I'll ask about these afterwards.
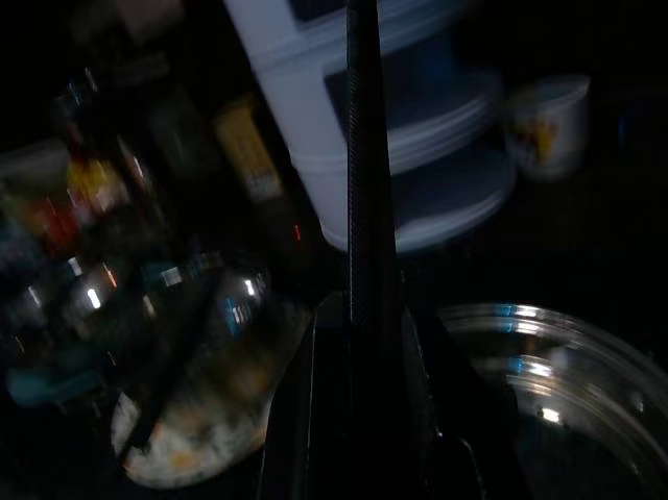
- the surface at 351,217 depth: 0.109 metres.
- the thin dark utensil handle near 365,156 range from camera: 0.116 metres.
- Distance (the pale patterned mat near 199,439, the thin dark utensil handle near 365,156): 0.295 metres.
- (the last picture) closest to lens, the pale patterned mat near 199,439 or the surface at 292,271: The pale patterned mat near 199,439.
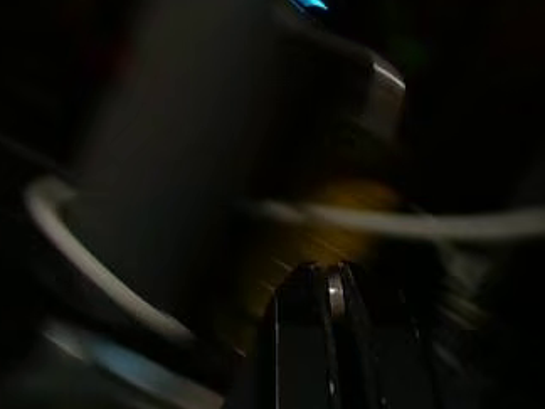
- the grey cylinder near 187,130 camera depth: 0.442 metres.
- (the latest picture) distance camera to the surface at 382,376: 0.078 metres.
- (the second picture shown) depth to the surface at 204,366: 0.495 metres.
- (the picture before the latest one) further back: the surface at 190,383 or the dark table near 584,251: The dark table near 584,251.
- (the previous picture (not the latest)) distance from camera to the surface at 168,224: 0.672 metres.
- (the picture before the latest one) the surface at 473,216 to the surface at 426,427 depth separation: 0.363 metres.
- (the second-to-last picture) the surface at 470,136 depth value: 0.390 metres.
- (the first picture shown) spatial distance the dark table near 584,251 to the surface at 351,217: 0.323 metres.
